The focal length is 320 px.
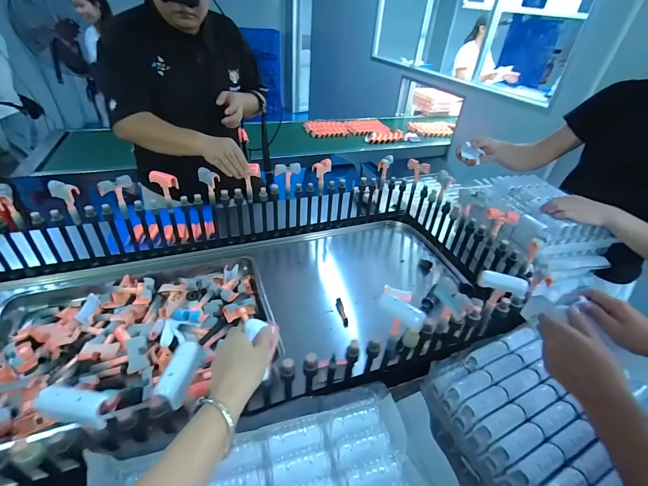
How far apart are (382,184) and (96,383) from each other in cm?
97.1

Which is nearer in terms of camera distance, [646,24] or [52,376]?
[52,376]

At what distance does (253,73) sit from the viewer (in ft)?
3.85

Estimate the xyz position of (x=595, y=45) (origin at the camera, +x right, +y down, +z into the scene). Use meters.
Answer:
(1.101, -0.801, 1.303)

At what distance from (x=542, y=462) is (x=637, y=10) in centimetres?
153.2

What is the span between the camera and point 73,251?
893 mm

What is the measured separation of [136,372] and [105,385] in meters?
0.06

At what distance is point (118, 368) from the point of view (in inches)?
26.70

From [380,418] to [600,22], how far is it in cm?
173.5

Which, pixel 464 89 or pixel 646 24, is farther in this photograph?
pixel 464 89

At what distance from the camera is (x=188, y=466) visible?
0.28 metres

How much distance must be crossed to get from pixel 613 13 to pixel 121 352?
1.96 meters

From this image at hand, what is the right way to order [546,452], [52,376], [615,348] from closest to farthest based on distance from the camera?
1. [546,452]
2. [615,348]
3. [52,376]

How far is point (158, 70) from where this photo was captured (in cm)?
94.3

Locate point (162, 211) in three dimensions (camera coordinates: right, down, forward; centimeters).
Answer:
(-46.2, -9.0, 91.9)

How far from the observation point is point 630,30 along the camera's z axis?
1.14 metres

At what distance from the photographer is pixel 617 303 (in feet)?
1.76

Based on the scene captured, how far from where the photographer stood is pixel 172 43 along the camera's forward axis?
0.95 metres

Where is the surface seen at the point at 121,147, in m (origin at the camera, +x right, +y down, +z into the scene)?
(-1.121, -0.529, 1.779)

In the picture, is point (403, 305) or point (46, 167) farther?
point (46, 167)

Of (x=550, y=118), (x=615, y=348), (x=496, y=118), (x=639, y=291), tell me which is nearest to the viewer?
(x=615, y=348)

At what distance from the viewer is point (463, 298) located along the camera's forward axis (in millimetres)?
556

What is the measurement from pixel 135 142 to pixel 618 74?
66.64 inches
